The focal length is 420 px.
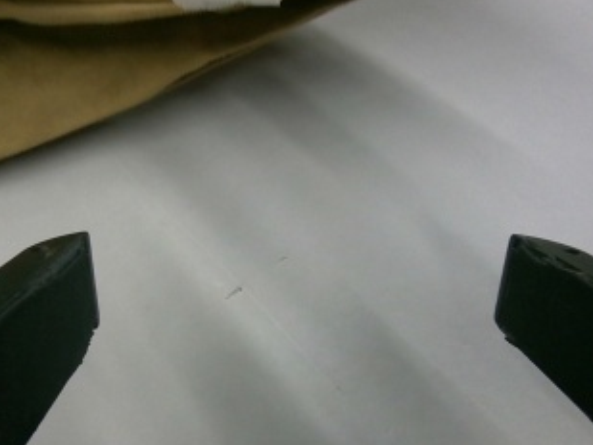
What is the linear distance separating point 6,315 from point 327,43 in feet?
0.53

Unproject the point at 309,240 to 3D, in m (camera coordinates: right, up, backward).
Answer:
(0.004, -0.006, -0.139)

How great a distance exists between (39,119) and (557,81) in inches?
7.87

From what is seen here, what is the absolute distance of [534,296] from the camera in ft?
0.27

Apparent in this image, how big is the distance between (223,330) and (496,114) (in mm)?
128

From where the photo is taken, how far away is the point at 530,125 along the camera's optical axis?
16.2 centimetres

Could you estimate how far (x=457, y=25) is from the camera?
0.18 meters

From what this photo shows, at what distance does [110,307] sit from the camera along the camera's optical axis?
127 mm

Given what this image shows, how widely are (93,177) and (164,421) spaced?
0.09 metres

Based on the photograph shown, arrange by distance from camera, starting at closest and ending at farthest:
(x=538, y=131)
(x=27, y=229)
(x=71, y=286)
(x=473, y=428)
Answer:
(x=71, y=286) < (x=473, y=428) < (x=27, y=229) < (x=538, y=131)

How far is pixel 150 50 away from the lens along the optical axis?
15.1 cm

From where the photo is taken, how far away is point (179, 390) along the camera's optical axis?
0.12m

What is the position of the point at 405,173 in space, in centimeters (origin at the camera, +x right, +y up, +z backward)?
(3.8, 1.7, -15.2)

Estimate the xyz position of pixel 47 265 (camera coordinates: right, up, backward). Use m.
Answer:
(-0.042, -0.007, -0.066)

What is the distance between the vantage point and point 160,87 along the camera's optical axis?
15.1 cm

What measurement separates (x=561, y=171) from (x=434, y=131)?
1.76 inches

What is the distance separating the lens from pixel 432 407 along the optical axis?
0.12 m

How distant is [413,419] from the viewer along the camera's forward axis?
0.386 ft

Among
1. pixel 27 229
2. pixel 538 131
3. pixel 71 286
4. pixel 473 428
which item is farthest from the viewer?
pixel 538 131

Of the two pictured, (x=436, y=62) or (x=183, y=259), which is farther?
(x=436, y=62)

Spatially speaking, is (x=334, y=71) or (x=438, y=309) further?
(x=334, y=71)

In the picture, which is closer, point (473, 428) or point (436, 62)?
point (473, 428)
